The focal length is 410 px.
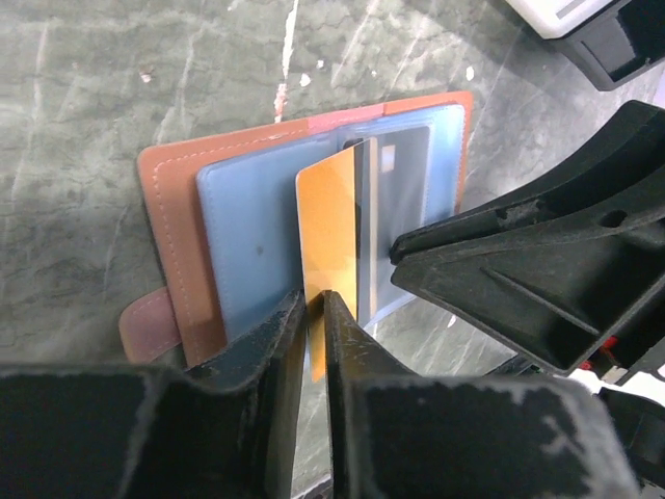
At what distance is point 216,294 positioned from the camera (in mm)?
134

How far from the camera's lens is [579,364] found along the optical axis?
0.161 m

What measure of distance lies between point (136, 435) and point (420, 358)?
25.3 centimetres

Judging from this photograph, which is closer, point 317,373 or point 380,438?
point 380,438

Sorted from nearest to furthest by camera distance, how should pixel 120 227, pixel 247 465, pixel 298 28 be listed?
pixel 247 465 < pixel 120 227 < pixel 298 28

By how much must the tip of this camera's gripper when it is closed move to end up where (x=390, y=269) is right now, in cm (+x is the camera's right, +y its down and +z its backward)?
(2.6, -1.0, -4.2)

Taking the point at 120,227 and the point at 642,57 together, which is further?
the point at 642,57

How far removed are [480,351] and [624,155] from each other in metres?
0.225

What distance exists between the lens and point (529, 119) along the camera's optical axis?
0.905 ft

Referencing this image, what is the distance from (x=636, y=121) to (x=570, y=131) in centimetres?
20.5

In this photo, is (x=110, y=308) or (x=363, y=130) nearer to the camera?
(x=110, y=308)

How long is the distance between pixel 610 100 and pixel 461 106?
0.306 metres

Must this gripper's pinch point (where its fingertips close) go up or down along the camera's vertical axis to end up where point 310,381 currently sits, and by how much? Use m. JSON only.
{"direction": "down", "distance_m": 0.042}

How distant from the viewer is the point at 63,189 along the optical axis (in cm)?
9.9

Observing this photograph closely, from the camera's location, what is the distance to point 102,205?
10.7cm

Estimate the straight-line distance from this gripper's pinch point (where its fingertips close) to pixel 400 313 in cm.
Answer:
9.2

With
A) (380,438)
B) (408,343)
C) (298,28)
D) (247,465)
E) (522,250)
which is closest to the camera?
(380,438)

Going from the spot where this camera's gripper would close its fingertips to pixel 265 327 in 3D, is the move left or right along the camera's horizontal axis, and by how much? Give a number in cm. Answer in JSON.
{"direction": "left", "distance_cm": 1.8}

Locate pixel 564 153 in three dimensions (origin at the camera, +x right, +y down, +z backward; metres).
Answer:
(0.201, -0.085, -0.347)

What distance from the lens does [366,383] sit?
40 mm

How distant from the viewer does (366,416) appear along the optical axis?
0.039 meters

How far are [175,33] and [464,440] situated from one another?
0.382 ft

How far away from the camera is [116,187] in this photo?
10.8cm

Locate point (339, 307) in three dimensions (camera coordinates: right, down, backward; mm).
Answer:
(2, 17, -124)

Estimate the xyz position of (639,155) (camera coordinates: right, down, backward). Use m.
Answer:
(0.121, -0.038, -0.158)

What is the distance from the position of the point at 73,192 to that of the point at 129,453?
0.092 meters

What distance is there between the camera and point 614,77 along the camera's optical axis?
0.269 m
